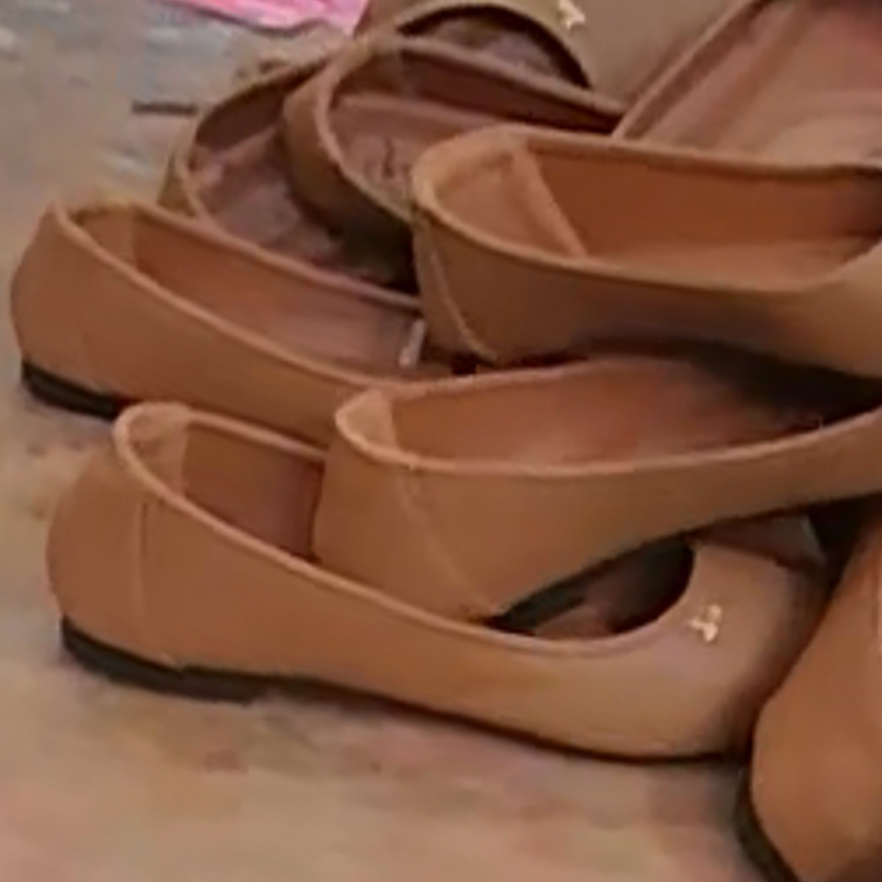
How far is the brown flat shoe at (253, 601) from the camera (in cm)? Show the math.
Edges: (54, 519), (785, 674)
Real span parallel to the image plane ≈ 22.0 cm
Apparent span = √((785 - 54)² + (674 - 519)²) = 747 px
Focal length ≈ 1970 px
Depth = focal length × real span / apparent span = 1970 × 22.0 / 747 = 58.0 cm
